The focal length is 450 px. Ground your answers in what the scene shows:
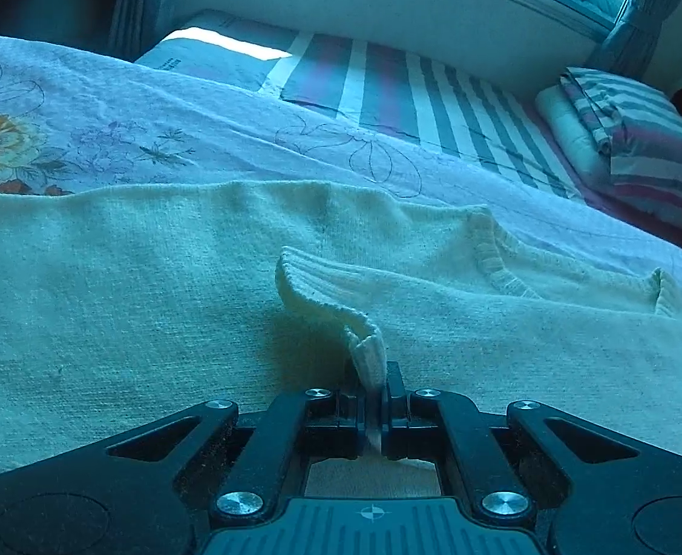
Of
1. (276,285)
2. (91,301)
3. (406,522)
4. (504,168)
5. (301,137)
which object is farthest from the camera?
(504,168)

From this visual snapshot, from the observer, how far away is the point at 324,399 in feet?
0.353

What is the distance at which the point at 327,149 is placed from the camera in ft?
0.890

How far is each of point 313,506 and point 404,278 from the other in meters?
0.143

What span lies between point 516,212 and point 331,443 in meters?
0.233

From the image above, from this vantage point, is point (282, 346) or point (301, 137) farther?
point (301, 137)

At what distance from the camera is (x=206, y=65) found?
3.389ft

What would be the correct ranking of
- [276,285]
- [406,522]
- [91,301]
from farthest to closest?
[276,285], [91,301], [406,522]

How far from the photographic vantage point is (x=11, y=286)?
141mm

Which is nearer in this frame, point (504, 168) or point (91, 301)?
point (91, 301)

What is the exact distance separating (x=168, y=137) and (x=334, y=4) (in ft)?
5.072

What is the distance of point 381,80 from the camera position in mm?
1282

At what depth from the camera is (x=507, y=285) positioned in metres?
0.219

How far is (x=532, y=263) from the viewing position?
242mm

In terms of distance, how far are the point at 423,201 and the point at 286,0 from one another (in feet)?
5.151

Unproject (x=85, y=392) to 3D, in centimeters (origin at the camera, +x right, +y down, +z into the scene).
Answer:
(-8.3, 3.7, 12.6)

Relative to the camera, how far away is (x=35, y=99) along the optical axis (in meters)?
0.227

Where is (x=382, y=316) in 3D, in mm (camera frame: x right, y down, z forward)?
(16, 16, 180)

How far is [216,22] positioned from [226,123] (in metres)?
1.416

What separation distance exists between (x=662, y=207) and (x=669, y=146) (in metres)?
0.192

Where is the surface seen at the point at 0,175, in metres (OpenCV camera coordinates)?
(-0.172, -0.049, 0.175)

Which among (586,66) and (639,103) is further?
(586,66)

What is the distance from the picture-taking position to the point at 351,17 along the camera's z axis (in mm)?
1502
